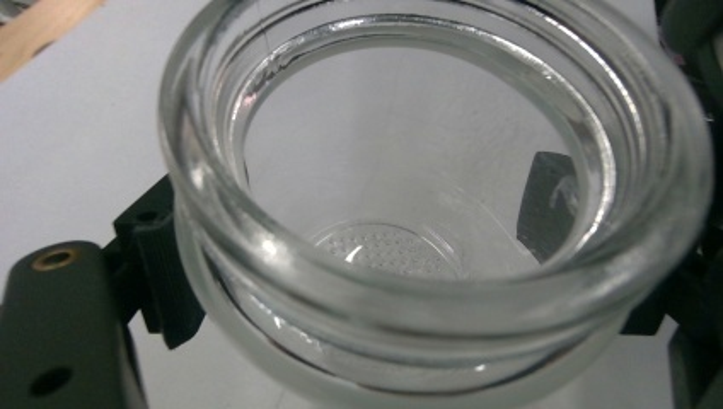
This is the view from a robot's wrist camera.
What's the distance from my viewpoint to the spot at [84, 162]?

As far as I can tell, the spot at [84, 162] is 24.9 cm from the camera.

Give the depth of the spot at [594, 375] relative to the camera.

The scene depth at the spot at [594, 375] is 17.8 cm.

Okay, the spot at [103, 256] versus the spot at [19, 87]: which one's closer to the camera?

Of the spot at [103, 256] and the spot at [19, 87], the camera is closer to the spot at [103, 256].

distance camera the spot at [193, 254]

The spot at [193, 254] appears at a camera distance of 7.6 cm.

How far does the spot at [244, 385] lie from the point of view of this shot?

Relative to the camera, the spot at [244, 385] sits at a depth of 17.6 cm.

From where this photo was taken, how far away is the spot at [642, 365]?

The range from the camera to the spot at [642, 365] is 18.1 cm.

